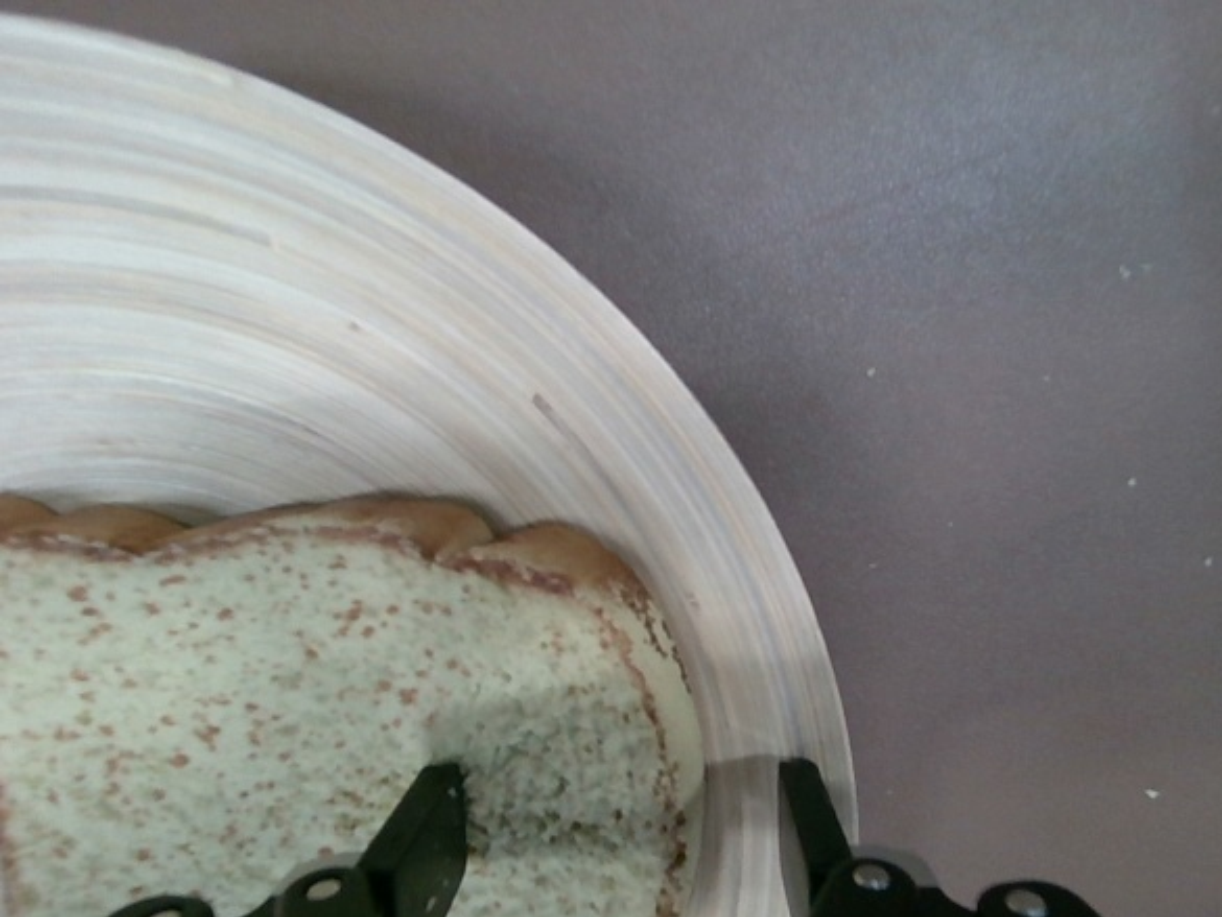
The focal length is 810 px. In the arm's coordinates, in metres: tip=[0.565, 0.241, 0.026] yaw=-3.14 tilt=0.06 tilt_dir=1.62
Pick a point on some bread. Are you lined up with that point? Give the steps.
Bread: at (230, 694)
Spot straight below the gripper: (620, 798)
Gap right in the picture ≈ -0.074 m
Gap up in the picture ≈ 0.026 m
Picture right, in the arm's axes = (cos(yaw), sin(yaw)) = (cos(-3.14), sin(-3.14)) = (-1.000, -0.002)
Picture up, in the arm's axes = (-sin(yaw), cos(yaw)) = (0.002, -1.000)
Move = gap right × picture right + gap up × picture up = -0.074 × (-1.000, -0.002) + 0.026 × (0.002, -1.000) = (0.074, -0.026) m
Target = tip + move = (0.565, 0.241) + (0.074, -0.026) = (0.639, 0.215) m
Length of the move = √(0.074² + (-0.026)²) = 0.078 m
Lined up (within 0.02 m)? 0.078 ≥ 0.02, so no
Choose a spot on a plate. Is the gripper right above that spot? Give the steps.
Plate: at (262, 312)
Spot straight below the gripper: (620, 798)
Gap right in the picture ≈ -0.064 m
Gap up in the picture ≈ 0.097 m
Picture right, in the arm's axes = (cos(yaw), sin(yaw)) = (cos(-3.14), sin(-3.14)) = (-1.000, -0.002)
Picture up, in the arm's axes = (-sin(yaw), cos(yaw)) = (0.002, -1.000)
Move = gap right × picture right + gap up × picture up = -0.064 × (-1.000, -0.002) + 0.097 × (0.002, -1.000) = (0.064, -0.097) m
Target = tip + move = (0.565, 0.241) + (0.064, -0.097) = (0.629, 0.144) m
Length of the move = √(0.064² + (-0.097)²) = 0.116 m
Lined up (within 0.02 m)? 0.116 ≥ 0.02, so no
